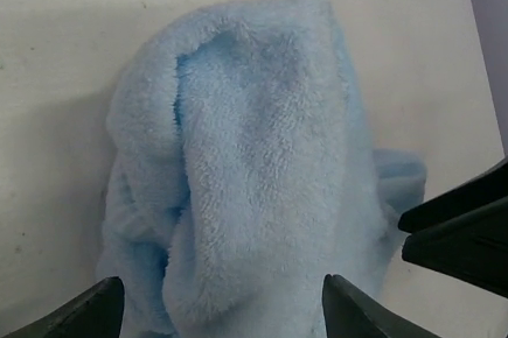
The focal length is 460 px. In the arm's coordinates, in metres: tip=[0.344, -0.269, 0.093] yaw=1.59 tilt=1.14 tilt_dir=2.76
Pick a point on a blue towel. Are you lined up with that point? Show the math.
Blue towel: pixel (250, 191)
Spot straight below the gripper: (215, 282)
Gap right in the image ≈ 0.007 m
Gap up in the image ≈ 0.030 m
Image right, in the arm's axes = (cos(yaw), sin(yaw)) = (cos(1.59), sin(1.59)) = (-0.019, 1.000)
Image up, in the arm's axes = (-sin(yaw), cos(yaw)) = (-1.000, -0.019)
Move = gap right · image right + gap up · image up = 0.007 · (-0.019, 1.000) + 0.030 · (-1.000, -0.019) = (-0.030, 0.006) m
Target = tip + move = (0.344, -0.269) + (-0.030, 0.006) = (0.314, -0.263) m
Distance to move = √((-0.030)² + 0.006²) = 0.031 m
Lined up (within 0.02 m)? 0.031 ≥ 0.02, so no
